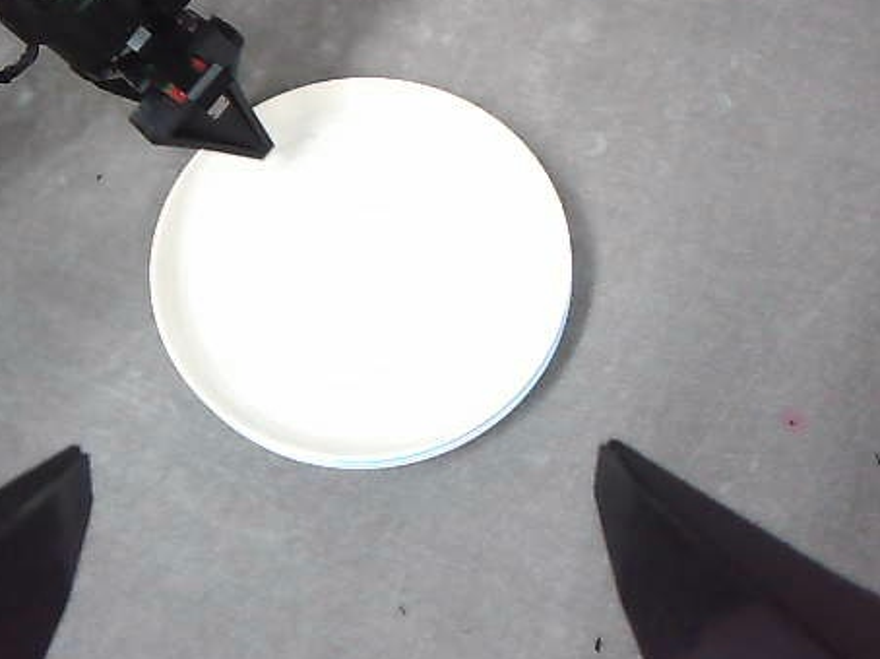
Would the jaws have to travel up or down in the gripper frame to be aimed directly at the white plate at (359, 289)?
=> Down.
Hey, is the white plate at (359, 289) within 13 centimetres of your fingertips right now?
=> No.
